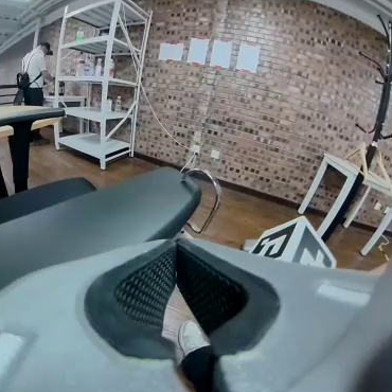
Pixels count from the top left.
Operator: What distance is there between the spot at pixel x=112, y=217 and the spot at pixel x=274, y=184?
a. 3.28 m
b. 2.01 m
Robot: b. 2.01 m
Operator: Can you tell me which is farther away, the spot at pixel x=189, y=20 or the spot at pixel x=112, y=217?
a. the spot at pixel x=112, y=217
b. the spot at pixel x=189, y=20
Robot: b. the spot at pixel x=189, y=20
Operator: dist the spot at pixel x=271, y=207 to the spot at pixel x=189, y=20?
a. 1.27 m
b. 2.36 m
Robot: b. 2.36 m
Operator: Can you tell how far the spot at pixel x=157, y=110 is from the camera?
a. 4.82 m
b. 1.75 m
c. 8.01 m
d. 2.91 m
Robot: b. 1.75 m
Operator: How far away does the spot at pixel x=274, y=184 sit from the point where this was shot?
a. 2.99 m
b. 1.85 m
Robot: b. 1.85 m
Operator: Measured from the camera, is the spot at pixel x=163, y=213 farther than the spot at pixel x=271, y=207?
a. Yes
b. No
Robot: b. No
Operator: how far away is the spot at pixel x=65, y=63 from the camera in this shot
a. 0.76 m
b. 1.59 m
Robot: b. 1.59 m
